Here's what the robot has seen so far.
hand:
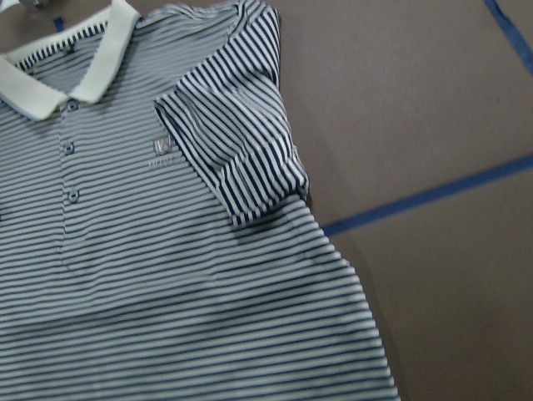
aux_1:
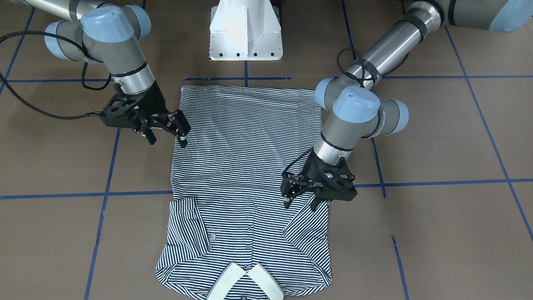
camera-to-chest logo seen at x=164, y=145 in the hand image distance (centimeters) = 35.4
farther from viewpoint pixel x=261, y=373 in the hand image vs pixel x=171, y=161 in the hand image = pixel x=171, y=161 in the hand image
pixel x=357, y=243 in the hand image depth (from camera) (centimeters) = 28.3
